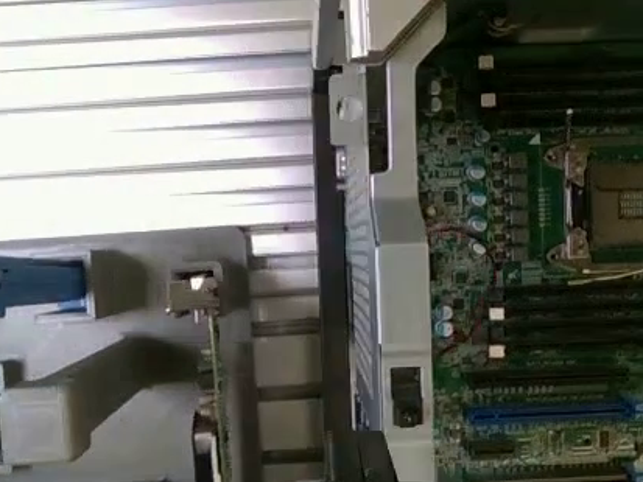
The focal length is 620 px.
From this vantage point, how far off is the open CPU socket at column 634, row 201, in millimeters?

351

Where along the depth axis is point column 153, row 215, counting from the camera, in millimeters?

364

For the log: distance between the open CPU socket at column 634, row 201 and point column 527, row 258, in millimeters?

69

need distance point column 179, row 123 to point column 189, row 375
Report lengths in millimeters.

149

